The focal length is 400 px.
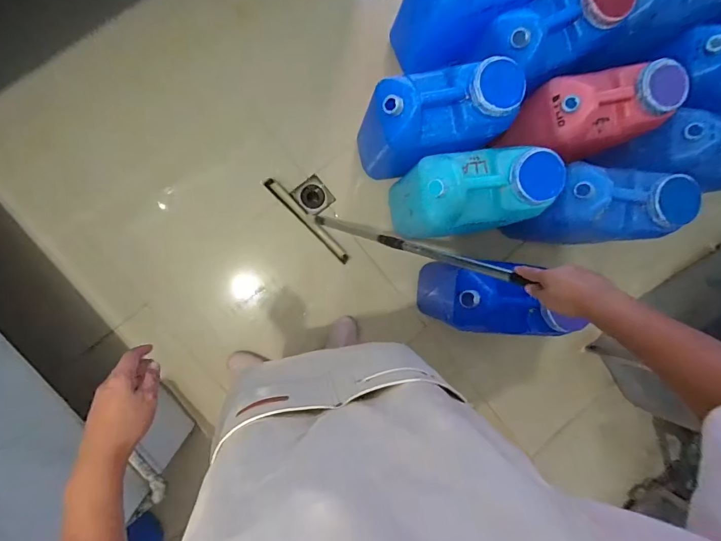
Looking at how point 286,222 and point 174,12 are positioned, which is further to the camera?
point 286,222

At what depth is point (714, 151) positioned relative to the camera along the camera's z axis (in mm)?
965

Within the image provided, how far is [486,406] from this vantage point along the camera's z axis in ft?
4.423

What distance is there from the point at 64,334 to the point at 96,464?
3.305 feet

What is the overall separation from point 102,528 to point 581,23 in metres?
1.208

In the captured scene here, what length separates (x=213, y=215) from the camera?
1663 mm

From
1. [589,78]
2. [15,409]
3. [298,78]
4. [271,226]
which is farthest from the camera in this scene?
[271,226]

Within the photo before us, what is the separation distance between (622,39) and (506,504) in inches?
49.31

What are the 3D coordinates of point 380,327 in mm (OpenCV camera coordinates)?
(64, 180, 1264)

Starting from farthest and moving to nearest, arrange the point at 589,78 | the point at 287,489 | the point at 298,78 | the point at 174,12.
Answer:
the point at 298,78, the point at 174,12, the point at 589,78, the point at 287,489

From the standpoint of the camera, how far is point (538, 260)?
1330mm

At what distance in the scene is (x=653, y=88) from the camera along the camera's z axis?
0.980m

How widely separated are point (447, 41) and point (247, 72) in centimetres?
80.5

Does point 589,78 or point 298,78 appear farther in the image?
point 298,78

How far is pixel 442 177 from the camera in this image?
86.7 cm

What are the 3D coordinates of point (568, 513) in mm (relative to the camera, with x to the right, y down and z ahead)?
(120, 140, 226)

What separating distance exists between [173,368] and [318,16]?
1.235m

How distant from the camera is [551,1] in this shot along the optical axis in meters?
0.967

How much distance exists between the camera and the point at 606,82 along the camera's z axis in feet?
3.515

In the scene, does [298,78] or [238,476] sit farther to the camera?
[298,78]

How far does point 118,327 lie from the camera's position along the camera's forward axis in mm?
1148

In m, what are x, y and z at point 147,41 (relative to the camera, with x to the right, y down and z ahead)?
(-0.691, -0.745, 1.340)

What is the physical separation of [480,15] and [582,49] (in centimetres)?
27.8
